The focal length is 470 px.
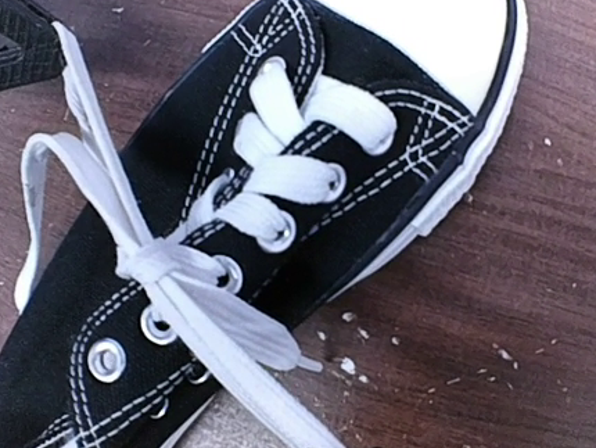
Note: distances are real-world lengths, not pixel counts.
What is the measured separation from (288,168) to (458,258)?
0.224 ft

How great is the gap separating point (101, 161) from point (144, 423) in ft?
0.219

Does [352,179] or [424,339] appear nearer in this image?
[352,179]

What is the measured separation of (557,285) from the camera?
134mm

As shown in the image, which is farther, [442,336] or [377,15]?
[442,336]

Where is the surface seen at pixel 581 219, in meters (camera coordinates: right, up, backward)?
(0.093, 0.001, -0.136)

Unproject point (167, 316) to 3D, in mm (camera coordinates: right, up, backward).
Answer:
(-27, -19, -93)

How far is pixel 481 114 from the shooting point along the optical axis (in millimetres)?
113

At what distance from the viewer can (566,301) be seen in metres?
0.132

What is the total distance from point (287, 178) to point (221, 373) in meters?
0.044

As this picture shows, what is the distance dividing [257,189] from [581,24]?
0.466 feet

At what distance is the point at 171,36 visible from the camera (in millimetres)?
174

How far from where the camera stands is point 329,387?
14.1 centimetres

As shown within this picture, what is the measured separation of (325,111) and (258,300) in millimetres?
48

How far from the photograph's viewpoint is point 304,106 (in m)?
0.112

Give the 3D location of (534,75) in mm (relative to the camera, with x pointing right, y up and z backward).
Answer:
(83, 53, -147)

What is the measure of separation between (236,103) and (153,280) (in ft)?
0.194

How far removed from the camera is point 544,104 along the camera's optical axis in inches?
5.68

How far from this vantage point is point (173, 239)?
0.374ft

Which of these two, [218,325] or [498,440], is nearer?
[218,325]

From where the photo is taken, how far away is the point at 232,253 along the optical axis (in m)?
0.103
